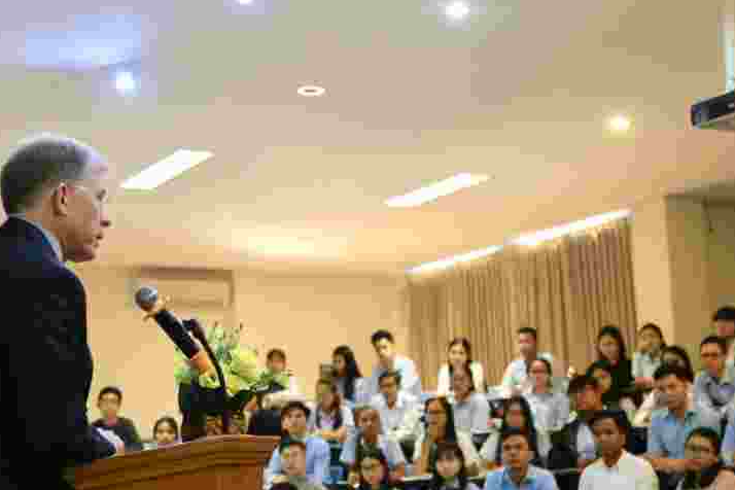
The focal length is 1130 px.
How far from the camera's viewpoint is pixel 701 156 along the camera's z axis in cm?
874

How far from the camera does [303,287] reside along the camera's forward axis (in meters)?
13.6

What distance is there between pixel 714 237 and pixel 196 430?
950 cm

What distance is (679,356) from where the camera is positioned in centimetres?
766

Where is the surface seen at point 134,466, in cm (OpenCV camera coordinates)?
(-29, 27, 138)

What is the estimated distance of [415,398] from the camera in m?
8.66

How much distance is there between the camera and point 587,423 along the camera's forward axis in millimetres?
6939

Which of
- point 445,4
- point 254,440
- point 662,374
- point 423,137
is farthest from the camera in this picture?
point 423,137

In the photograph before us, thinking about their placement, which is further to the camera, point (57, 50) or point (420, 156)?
point (420, 156)

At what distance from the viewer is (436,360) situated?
13.3 meters

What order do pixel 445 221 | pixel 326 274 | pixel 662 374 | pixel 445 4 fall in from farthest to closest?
pixel 326 274, pixel 445 221, pixel 662 374, pixel 445 4

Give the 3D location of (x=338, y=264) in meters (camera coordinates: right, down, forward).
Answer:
(-0.34, 0.22, 13.04)

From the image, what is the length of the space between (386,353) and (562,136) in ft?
7.68

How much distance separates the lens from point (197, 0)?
17.1 ft

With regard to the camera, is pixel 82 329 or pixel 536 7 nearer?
pixel 82 329

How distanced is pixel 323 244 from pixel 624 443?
6.08m

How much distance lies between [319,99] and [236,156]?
4.56 feet

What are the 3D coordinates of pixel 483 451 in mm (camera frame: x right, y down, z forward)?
(758, 1351, 7357)

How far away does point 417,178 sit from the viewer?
29.0ft

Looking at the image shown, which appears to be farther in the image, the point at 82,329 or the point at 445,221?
the point at 445,221

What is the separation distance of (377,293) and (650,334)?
5.93 m

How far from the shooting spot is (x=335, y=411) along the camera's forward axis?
8336mm

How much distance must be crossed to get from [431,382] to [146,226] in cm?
451
